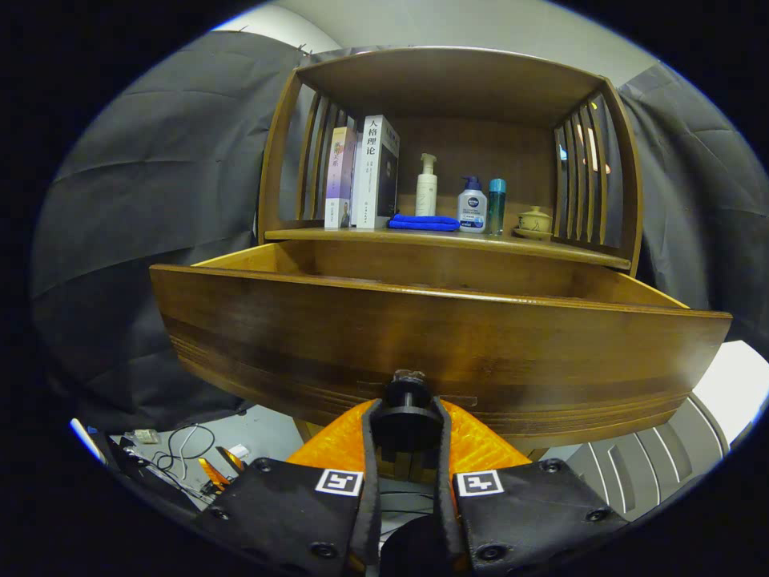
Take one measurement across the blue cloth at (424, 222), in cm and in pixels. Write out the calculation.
Physical size ~ 12.9 cm
Opposite edges: (389, 220), (459, 225)
Apparent size = sqrt((459 - 389)**2 + (225 - 220)**2) = 70 px
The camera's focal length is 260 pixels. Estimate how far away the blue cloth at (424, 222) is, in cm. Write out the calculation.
Depth = focal length * physical size / apparent size = 260 * 12.9 / 70 = 47.9 cm
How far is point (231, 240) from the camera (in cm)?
72.3
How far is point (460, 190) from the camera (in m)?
0.569
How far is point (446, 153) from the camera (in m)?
0.540
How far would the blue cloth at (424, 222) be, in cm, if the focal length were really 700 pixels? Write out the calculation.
Depth = focal length * physical size / apparent size = 700 * 12.9 / 70 = 129.0 cm
